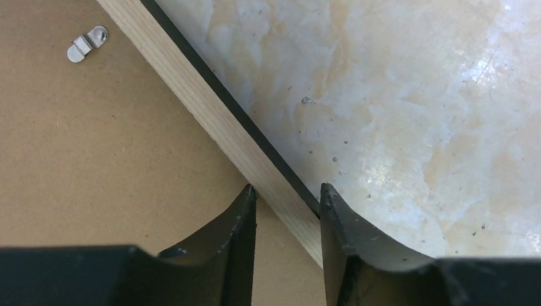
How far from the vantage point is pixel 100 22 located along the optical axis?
0.15 metres

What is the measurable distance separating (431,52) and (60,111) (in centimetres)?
18.3

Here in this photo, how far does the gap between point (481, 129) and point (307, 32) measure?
0.310ft

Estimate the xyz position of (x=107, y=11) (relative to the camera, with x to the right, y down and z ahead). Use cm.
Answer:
(-7.0, -6.1, 13.9)

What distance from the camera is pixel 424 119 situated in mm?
146

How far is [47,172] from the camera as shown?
0.566 feet

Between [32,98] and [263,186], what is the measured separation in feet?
0.41

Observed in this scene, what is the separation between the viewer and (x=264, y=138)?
0.16 meters

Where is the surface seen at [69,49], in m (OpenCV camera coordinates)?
(-0.096, -0.049, 0.155)

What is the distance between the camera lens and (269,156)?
14.5cm

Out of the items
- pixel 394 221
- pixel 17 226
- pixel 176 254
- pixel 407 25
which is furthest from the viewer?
pixel 17 226

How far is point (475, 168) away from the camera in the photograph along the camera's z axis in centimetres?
14.7

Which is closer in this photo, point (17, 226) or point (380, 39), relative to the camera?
point (380, 39)

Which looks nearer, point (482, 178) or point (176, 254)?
point (176, 254)

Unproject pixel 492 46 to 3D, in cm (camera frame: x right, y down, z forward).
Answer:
(10.0, -4.8, 13.4)

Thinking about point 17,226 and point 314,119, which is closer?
point 314,119

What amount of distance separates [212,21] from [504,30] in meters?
0.13

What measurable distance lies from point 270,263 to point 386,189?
0.235ft

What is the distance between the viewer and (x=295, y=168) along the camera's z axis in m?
0.16

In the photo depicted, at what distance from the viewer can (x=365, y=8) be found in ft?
0.46

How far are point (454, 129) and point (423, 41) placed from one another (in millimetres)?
44

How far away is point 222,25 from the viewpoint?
5.96 inches

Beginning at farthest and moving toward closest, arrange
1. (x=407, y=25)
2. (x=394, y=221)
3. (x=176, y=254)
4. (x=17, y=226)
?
(x=17, y=226) → (x=394, y=221) → (x=407, y=25) → (x=176, y=254)
